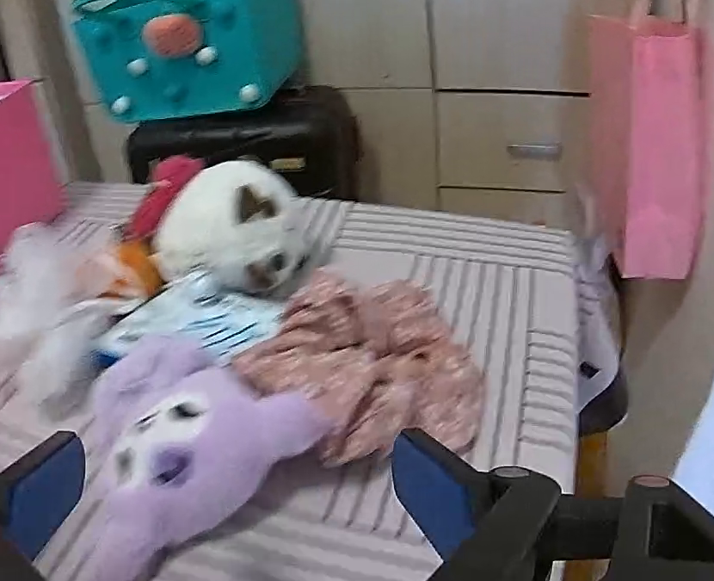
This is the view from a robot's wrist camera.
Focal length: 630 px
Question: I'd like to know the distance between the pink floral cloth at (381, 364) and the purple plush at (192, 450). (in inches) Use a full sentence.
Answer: The direct distance between the pink floral cloth at (381, 364) and the purple plush at (192, 450) works out to 3.1 in.

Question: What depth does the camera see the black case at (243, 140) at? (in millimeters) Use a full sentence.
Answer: The range from the camera to the black case at (243, 140) is 943 mm.

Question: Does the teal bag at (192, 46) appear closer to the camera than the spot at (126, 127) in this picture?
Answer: yes

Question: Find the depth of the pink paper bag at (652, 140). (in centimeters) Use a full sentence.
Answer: The camera sees the pink paper bag at (652, 140) at a depth of 59.4 cm.

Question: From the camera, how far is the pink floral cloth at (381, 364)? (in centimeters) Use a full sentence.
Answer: Seen from the camera, the pink floral cloth at (381, 364) lies at a depth of 24.8 cm.

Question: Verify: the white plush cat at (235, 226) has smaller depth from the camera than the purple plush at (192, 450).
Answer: no

